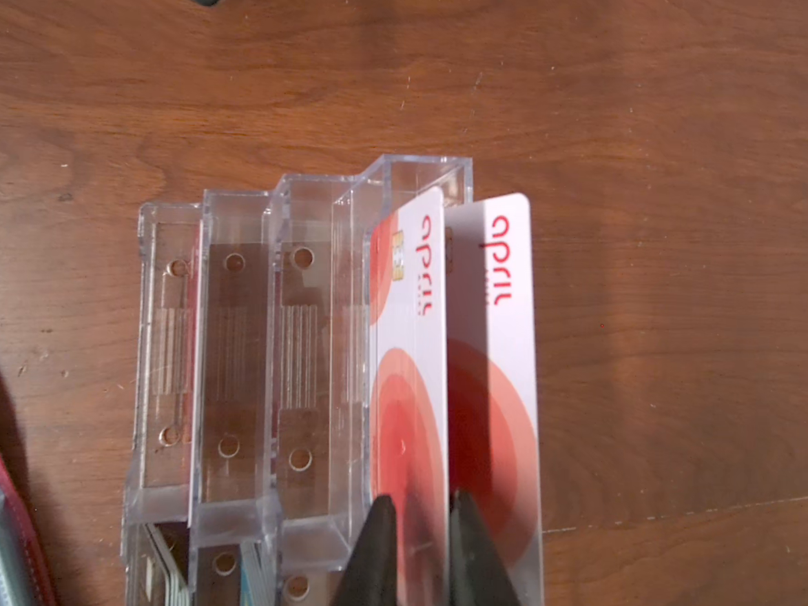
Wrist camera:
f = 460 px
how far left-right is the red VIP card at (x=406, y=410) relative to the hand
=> left: 3 mm
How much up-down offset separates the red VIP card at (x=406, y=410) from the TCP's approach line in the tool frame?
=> up: 11 mm
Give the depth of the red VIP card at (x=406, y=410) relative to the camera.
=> approximately 104 mm
